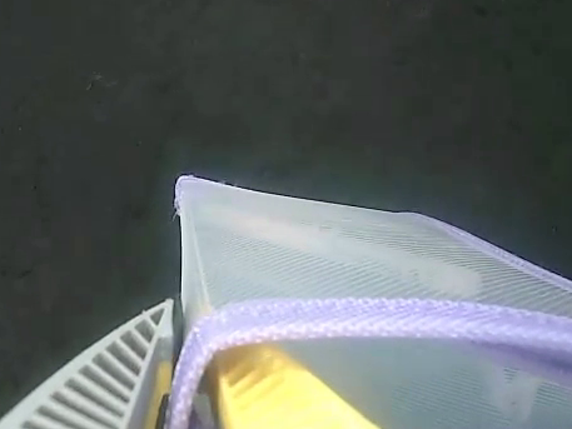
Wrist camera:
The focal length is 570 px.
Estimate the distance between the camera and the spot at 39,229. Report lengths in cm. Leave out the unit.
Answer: 27.3
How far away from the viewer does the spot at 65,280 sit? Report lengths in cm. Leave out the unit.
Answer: 27.1
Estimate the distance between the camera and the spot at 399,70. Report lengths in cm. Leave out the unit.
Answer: 31.1
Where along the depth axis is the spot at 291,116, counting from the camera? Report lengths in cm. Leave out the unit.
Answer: 30.0
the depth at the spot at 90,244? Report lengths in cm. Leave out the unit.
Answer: 27.5
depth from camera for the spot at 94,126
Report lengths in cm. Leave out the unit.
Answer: 28.4
